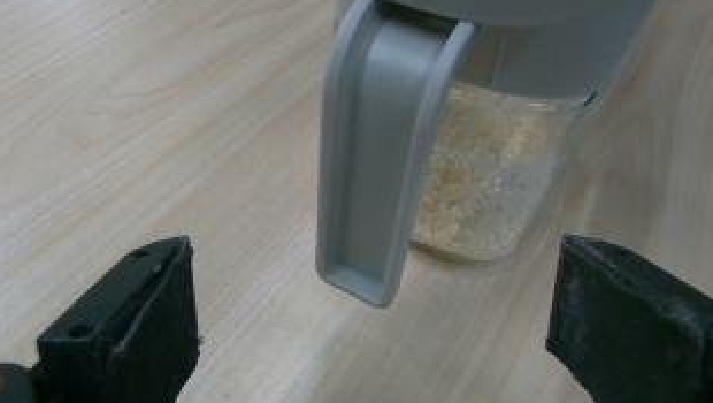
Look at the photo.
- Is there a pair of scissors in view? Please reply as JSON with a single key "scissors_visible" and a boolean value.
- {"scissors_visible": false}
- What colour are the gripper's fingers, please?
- Black
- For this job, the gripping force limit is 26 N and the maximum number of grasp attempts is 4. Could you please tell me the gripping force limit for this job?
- 26 N
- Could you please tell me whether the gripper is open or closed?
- It is open.
- Depth reading at the spot at (x=576, y=286)? A rough figure will do.
- 9cm
- How do the spot at (x=709, y=321) and the spot at (x=385, y=17) compare, which is closer to the camera?
- the spot at (x=709, y=321)
- The jar at (x=486, y=183) — depth? A rough figure will do.
- 14cm
